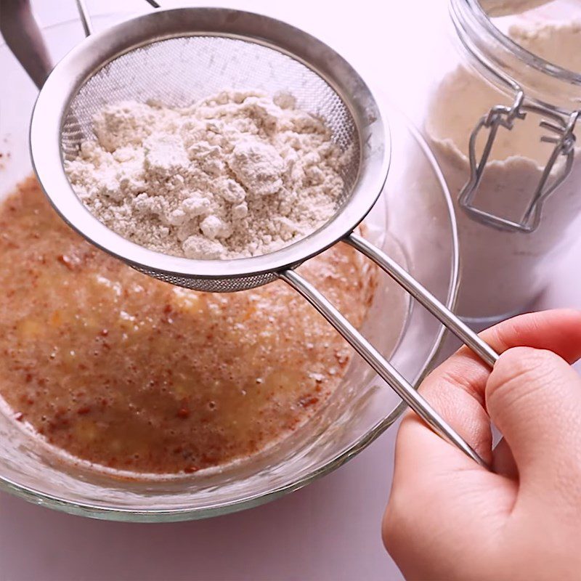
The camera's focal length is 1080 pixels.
I'm curious how wide the wire bail closure near [544, 184] is. About 0.03 m
Set the gripper width for the metal strainer near [194, 76]: how wide is it? About 0.11 m
Judging by the image, how wide do you think the sieve metal rim near [221, 28] is? About 0.13 m
Range to the sieve handle near [378, 363]? About 0.31 m
Guess how far the wire bail closure near [544, 184] is from the lens. About 0.37 m
Can you measure the sieve handle near [378, 363] to the metal strainer near [194, 76]? About 0.17 m
